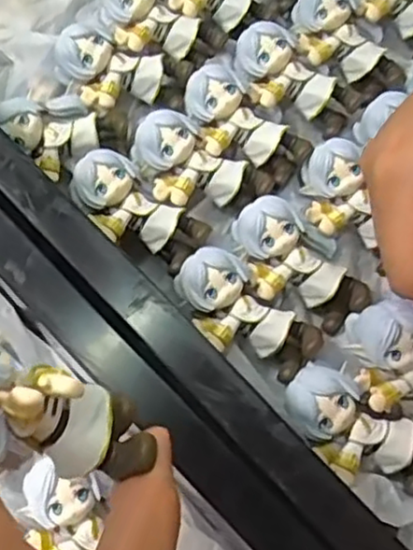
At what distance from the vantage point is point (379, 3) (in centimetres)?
32.9

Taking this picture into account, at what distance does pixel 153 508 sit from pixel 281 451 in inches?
2.71

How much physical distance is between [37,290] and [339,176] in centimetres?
14.0

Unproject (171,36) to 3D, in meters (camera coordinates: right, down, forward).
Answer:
(-0.017, -0.112, 0.313)

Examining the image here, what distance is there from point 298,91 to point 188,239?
0.09m

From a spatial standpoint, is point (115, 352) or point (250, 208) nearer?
point (115, 352)

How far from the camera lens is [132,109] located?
0.32m

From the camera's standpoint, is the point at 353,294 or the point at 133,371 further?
the point at 353,294

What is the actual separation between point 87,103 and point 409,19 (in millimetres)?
163

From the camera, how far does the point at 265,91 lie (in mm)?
303

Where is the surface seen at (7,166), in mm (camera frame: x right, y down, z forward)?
(-71, -39, 239)

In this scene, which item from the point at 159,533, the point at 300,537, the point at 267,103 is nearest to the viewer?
the point at 159,533

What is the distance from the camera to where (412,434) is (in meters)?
0.27

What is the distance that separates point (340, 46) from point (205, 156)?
0.09 metres

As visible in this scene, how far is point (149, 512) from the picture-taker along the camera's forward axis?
159 millimetres

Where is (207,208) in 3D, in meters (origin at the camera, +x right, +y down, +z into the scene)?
(0.000, -0.031, 0.310)

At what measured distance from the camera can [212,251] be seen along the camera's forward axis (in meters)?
0.27

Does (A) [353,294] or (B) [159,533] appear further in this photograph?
(A) [353,294]

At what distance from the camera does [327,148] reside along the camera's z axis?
29.2cm

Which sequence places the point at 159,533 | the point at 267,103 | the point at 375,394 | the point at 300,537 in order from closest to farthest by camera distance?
1. the point at 159,533
2. the point at 300,537
3. the point at 375,394
4. the point at 267,103

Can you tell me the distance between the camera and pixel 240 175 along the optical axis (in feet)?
0.97

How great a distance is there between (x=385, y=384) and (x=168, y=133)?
13.5cm

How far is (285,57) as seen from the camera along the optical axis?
30.8cm
